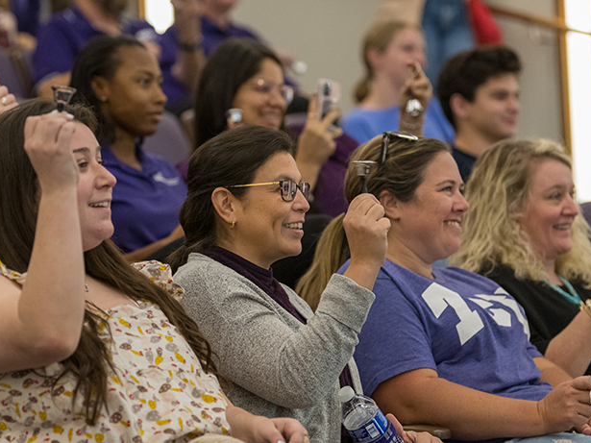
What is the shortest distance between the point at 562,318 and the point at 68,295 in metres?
2.31

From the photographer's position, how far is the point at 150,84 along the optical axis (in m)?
5.28

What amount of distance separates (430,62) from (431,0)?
1.19 ft

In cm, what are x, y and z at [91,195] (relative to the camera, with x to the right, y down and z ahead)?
(-31, -4, 280)

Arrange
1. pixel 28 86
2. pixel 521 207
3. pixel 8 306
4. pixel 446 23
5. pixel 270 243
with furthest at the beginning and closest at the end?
pixel 446 23 > pixel 28 86 > pixel 521 207 > pixel 270 243 > pixel 8 306

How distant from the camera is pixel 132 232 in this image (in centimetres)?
496

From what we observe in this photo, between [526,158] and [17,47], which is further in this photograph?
[17,47]

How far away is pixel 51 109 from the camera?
2.87 m

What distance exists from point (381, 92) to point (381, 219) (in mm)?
4306

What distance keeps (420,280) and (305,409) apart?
694 mm

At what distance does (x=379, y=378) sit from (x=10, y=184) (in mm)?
1074

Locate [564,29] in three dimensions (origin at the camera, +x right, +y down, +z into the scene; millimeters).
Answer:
(1497, -1070, 10187)

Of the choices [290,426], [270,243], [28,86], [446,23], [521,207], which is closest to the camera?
[290,426]

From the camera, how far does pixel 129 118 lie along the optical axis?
5.20m

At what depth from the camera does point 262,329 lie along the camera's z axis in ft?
10.1

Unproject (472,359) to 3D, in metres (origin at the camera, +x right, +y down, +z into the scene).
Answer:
(0.36, 0.28, 3.73)

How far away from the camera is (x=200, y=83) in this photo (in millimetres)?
5785

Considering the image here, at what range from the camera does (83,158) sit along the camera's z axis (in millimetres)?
2808

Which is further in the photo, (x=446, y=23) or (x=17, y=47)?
(x=446, y=23)

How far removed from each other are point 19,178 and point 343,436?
1.00 meters

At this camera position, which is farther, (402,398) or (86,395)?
(402,398)

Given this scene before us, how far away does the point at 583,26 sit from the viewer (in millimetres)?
10141

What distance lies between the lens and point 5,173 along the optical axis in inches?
108
